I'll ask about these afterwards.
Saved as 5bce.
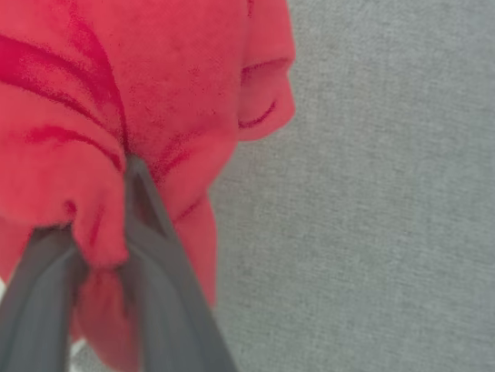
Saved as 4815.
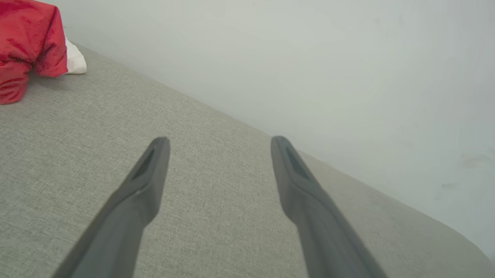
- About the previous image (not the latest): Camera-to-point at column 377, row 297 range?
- 0.201 m
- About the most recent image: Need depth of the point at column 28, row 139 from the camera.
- 0.225 m
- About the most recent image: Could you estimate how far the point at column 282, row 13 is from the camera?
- 0.544 m
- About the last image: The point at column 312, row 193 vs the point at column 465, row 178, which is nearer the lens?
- the point at column 312, row 193
